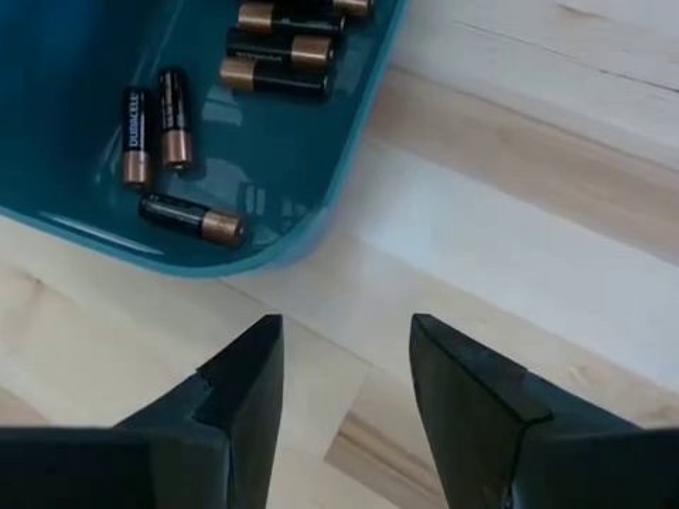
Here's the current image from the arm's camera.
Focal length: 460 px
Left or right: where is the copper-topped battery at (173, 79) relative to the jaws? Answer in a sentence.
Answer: The lateral correction needed for the copper-topped battery at (173, 79) is to the left.
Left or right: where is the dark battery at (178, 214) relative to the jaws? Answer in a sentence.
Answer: The lateral correction needed for the dark battery at (178, 214) is to the left.
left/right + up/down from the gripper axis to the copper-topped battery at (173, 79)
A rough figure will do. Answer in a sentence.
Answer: Aligning the claw with the copper-topped battery at (173, 79) in gripper coordinates takes 7 cm to the left and 6 cm up.
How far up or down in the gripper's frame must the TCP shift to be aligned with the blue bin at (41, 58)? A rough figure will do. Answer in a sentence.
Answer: The up/down move of the end effector in its own frame that lines it up with the blue bin at (41, 58) is 7 cm up.
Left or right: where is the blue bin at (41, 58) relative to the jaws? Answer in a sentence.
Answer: The lateral correction needed for the blue bin at (41, 58) is to the left.
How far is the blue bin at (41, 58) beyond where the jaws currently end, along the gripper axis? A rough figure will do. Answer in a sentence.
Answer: Measured along the approach axis, the fingertips are short of the blue bin at (41, 58) by 11 cm.
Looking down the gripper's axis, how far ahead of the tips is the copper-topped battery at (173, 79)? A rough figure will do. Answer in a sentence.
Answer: For the fingertips to be even with the copper-topped battery at (173, 79), the arm must advance 13 cm.
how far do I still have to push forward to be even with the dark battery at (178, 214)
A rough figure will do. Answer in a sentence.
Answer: Along where the gripper points, the separation between its tips and the dark battery at (178, 214) is 10 cm.
